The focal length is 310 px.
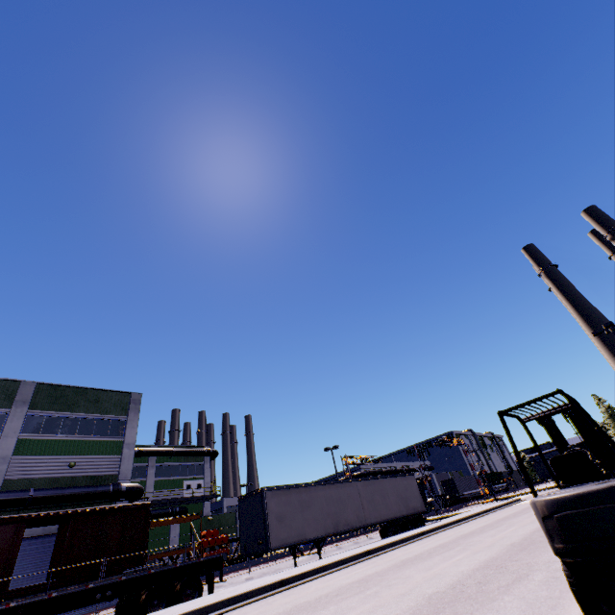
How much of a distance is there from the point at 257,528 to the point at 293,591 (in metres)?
7.29

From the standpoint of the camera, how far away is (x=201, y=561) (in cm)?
1324

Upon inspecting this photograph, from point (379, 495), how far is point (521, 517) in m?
9.24

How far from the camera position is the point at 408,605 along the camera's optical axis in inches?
214

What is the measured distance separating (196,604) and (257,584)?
227cm

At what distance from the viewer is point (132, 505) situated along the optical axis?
20594 millimetres

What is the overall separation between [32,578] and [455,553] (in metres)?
26.1

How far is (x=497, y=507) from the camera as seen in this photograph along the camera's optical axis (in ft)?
81.5

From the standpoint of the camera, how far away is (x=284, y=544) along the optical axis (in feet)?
51.9

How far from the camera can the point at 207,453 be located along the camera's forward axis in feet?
150

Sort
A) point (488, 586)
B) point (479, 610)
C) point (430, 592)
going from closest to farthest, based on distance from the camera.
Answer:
point (479, 610), point (488, 586), point (430, 592)

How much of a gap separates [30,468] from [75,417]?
4267 mm

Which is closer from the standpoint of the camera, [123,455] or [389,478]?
[389,478]

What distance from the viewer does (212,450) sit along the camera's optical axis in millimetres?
46688

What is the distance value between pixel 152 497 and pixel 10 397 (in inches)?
940

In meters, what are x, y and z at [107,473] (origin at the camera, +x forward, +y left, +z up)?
(24.86, 16.20, -13.40)

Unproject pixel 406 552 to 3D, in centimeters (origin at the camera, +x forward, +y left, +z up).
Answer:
(1259, -407, -1002)

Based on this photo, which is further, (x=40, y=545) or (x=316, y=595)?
(x=40, y=545)

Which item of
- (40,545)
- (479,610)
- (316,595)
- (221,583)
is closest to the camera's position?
(479,610)

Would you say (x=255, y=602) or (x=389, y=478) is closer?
(x=255, y=602)

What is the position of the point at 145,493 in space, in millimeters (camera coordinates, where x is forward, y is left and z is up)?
(39156, 20618, -23677)

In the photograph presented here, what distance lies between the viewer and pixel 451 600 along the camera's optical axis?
5207 millimetres

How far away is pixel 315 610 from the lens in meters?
6.67
